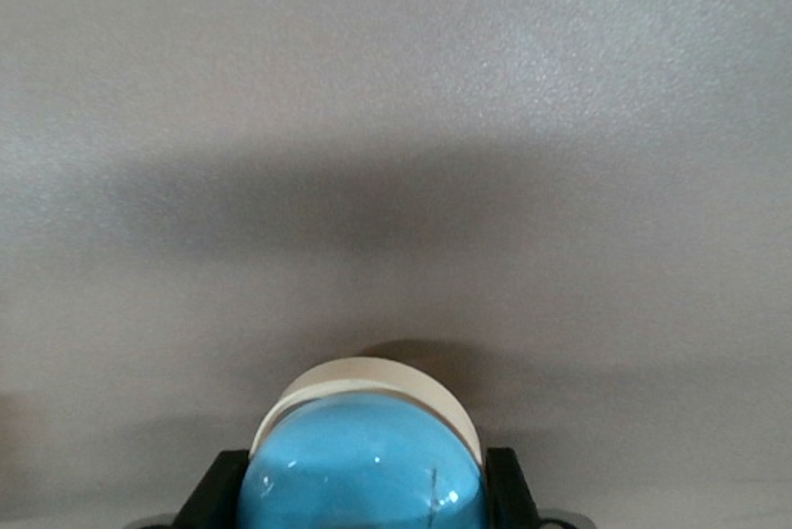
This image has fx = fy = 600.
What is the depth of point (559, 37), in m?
0.144
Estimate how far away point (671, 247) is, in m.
0.152
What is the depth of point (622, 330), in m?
0.158
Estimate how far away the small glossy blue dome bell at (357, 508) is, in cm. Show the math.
Physical span ≈ 5.4 cm
Opposite edges: (239, 508), (484, 508)
Apparent span = 484 - 239 = 245 px
Distance = focal length × physical span / apparent span = 600 × 5.4 / 245 = 13.2 cm
